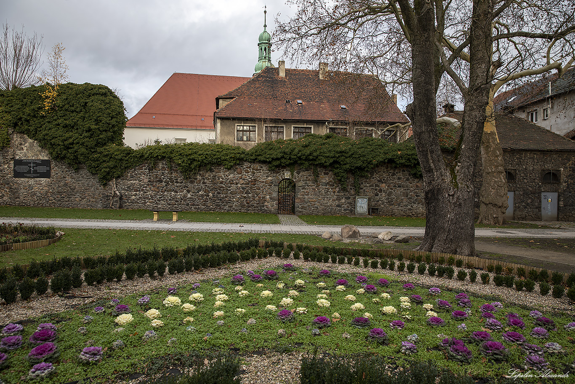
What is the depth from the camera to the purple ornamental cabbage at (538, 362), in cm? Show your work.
Edges: (525, 357), (548, 367)
Physical span across the line of sight ≈ 21.4 cm
Span in pixels = √((548 − 525)² + (367 − 357)²) = 25 px
Focal length ≈ 330 px
Depth = focal length × physical span / span in pixels = 330 × 21.4 / 25 = 282.5 cm
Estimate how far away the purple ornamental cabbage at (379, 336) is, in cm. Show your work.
Edges: (369, 331), (388, 339)
Physical span across the line of sight ≈ 20.2 cm
Span in pixels = √((388 − 369)² + (339 − 331)²) = 21 px
Depth = focal length × physical span / span in pixels = 330 × 20.2 / 21 = 317.4 cm
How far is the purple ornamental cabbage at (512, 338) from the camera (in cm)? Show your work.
Edges: (502, 335), (526, 340)
Physical span across the line of sight ≈ 24.0 cm
Span in pixels = √((526 − 502)² + (340 − 335)²) = 25 px
Depth = focal length × physical span / span in pixels = 330 × 24.0 / 25 = 316.8 cm
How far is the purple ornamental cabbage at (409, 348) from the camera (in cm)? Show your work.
Edges: (401, 347), (416, 347)
Physical span across the line of sight ≈ 14.6 cm
Span in pixels = 416 − 401 = 15 px
Depth = focal length × physical span / span in pixels = 330 × 14.6 / 15 = 321.2 cm
